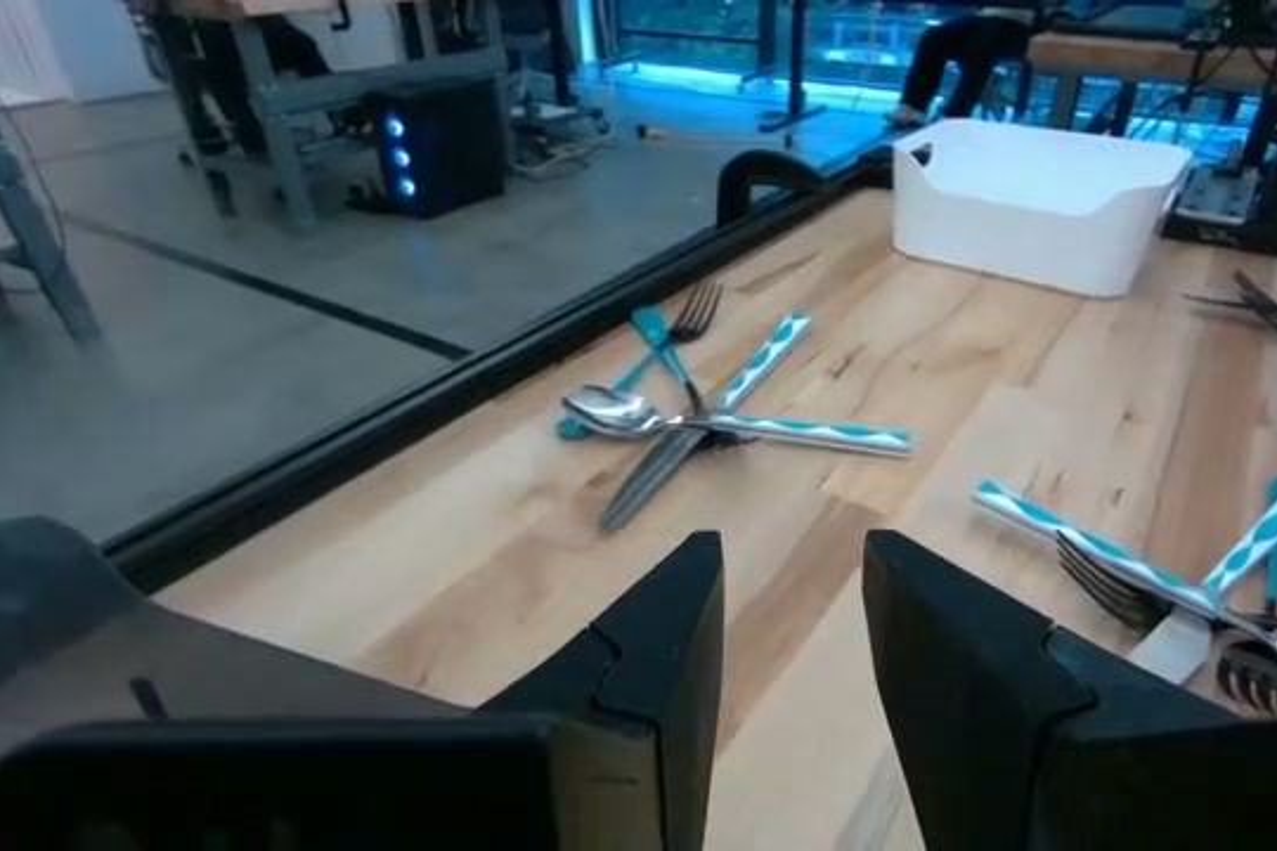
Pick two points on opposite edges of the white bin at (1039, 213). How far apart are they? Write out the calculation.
Actual size ≈ 18.4 cm
Edges: (894, 190), (1159, 224)
Size in pixels = √((1159 − 894)² + (224 − 190)²) = 267 px
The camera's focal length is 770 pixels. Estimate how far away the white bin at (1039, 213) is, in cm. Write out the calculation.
Depth = focal length × actual size ÷ size in pixels = 770 × 18.4 ÷ 267 = 53.1 cm
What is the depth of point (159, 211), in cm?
346.9
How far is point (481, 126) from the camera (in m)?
3.491
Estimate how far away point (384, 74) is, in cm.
321.5
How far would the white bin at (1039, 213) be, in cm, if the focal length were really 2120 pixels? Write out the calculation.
Depth = focal length × actual size ÷ size in pixels = 2120 × 18.4 ÷ 267 = 146.1 cm
